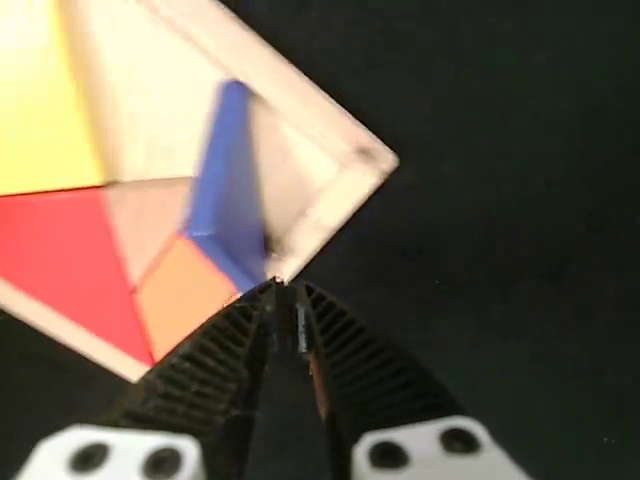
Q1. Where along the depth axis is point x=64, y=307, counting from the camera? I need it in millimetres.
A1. Along the camera's viewing axis, point x=64, y=307 is 160 millimetres out.

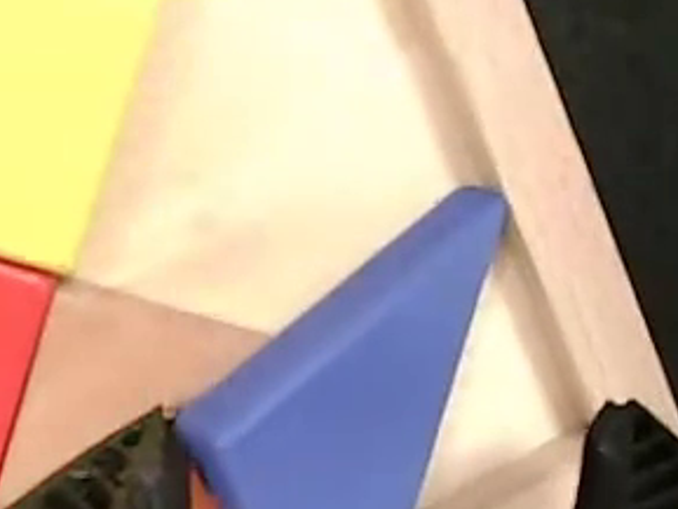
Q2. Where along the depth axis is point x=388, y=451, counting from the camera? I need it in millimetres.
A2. Along the camera's viewing axis, point x=388, y=451 is 132 millimetres out.

